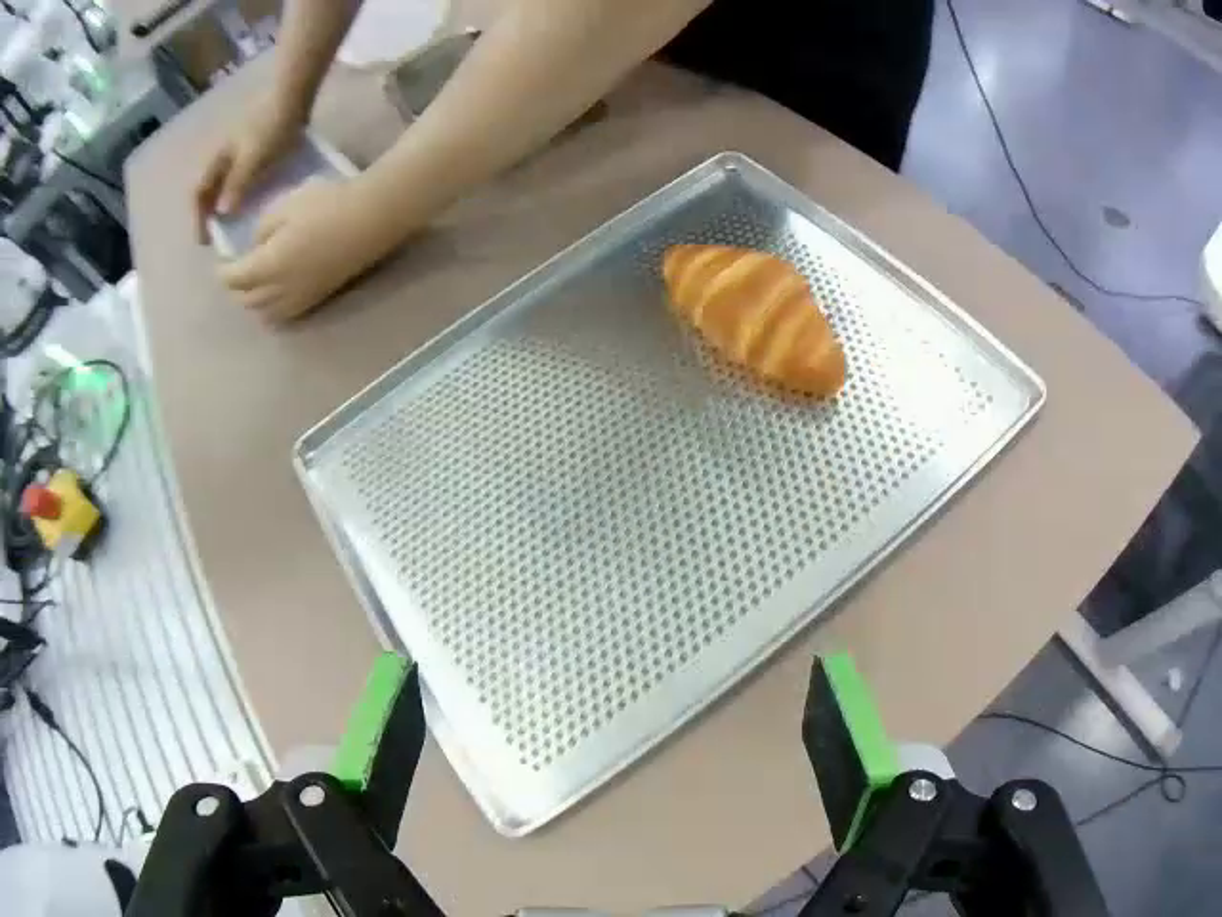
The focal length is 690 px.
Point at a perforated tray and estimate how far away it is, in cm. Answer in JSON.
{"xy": [569, 511], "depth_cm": 40.2}
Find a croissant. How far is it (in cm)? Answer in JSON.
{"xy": [745, 297], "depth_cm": 38.7}
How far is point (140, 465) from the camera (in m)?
0.69
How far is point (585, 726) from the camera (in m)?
0.34
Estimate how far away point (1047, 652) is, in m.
1.06
